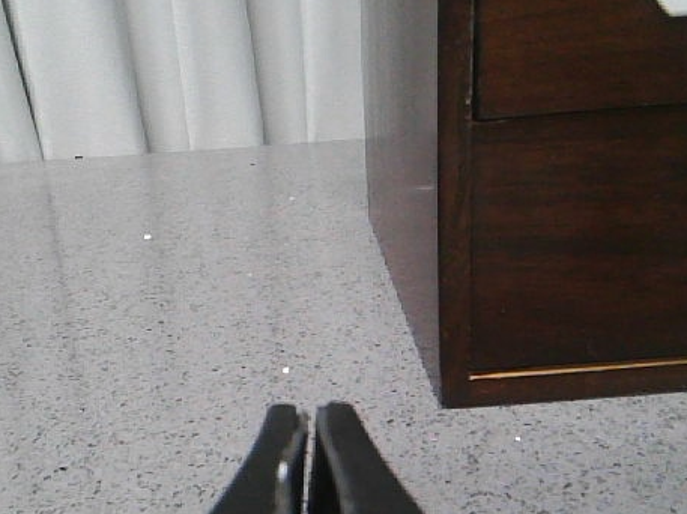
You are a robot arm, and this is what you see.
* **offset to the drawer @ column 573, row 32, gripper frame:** Right 9.1 cm; up 5.1 cm; forward 16.0 cm
